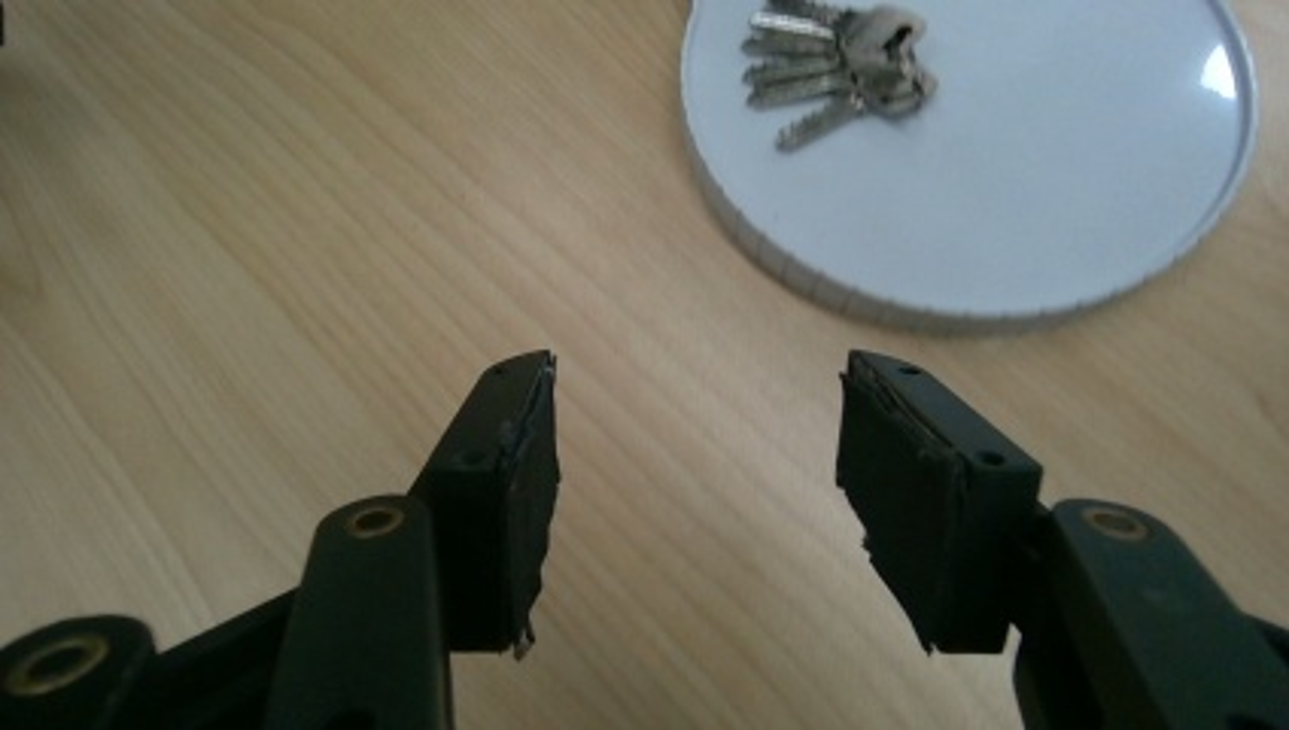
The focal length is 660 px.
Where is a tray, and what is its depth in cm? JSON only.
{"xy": [1062, 196], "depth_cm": 18.9}
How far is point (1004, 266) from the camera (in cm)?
18.2
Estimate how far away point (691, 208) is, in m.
0.211
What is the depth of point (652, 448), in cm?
18.8
